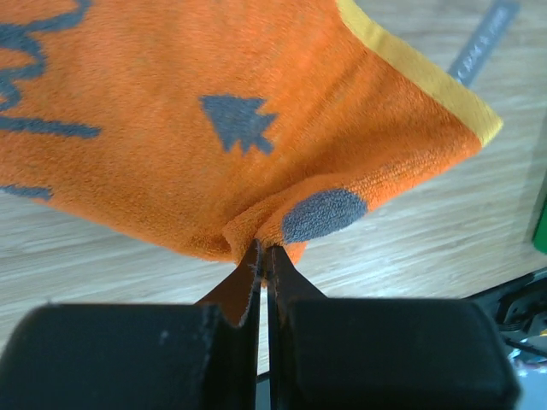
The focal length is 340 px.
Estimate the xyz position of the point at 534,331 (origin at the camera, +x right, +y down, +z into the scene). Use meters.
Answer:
(0.280, 0.134, 0.357)

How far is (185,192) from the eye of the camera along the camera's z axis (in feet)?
0.48

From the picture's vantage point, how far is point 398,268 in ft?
0.80

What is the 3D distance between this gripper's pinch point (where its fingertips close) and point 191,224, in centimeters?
3.6

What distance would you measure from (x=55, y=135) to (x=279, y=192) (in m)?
0.09

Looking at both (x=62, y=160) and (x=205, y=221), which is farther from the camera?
(x=205, y=221)

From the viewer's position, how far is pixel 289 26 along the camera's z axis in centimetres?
13.4

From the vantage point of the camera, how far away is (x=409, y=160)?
141mm

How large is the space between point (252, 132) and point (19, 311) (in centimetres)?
13.3

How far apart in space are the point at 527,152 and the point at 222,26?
242 millimetres

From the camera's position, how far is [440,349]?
0.03m

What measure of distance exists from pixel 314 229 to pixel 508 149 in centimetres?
18.5

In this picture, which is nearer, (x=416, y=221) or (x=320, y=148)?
(x=320, y=148)

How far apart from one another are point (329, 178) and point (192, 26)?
0.08m

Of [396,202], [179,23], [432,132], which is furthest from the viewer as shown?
[396,202]

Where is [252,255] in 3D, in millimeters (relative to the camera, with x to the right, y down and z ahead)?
(-8, 17, 120)

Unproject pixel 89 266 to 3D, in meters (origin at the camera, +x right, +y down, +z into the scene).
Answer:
(-0.086, 0.028, 0.154)

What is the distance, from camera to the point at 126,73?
0.12 metres

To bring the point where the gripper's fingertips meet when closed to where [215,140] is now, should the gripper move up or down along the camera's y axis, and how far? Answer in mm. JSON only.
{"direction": "up", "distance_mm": 46}

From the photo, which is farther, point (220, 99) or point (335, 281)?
point (335, 281)

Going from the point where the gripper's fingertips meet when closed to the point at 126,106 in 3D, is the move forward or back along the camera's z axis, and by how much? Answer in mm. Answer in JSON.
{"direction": "back", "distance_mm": 24}

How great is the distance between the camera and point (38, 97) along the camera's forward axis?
0.372 ft

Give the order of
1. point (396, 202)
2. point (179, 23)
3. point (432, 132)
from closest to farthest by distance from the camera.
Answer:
point (179, 23) < point (432, 132) < point (396, 202)

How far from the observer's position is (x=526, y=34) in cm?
20.0

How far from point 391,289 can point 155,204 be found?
0.613 feet

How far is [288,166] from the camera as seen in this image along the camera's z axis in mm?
156

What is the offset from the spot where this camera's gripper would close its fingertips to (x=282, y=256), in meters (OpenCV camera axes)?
(0.006, -0.001, -0.030)
